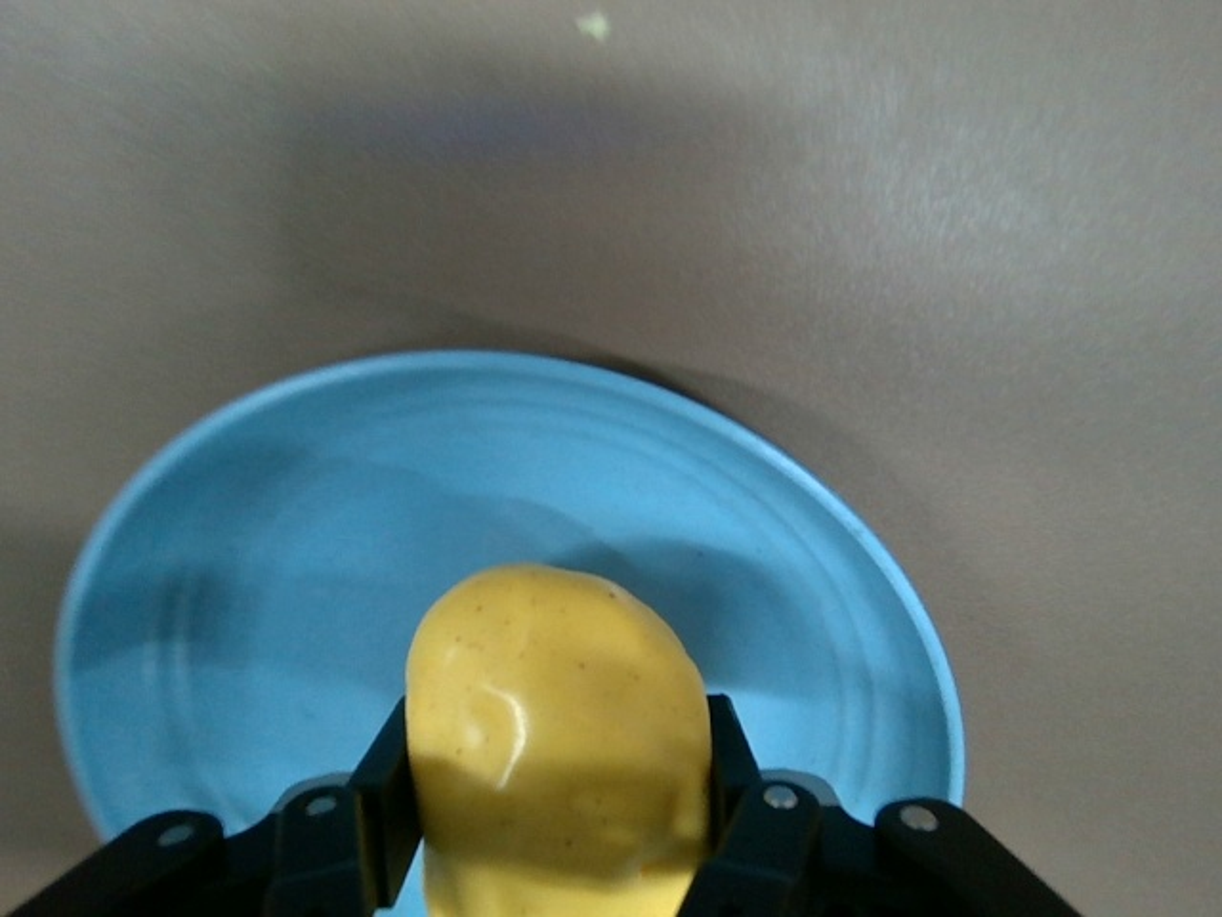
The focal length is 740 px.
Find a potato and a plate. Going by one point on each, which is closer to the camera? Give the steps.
Potato: at (552, 717), depth: about 12.9 cm
Plate: at (249, 554), depth: about 16.9 cm
Compare the depths: 12.9 < 16.9
Closer: potato
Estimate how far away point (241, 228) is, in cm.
15.2
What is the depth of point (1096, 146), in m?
0.13
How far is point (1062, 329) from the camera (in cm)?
14.5
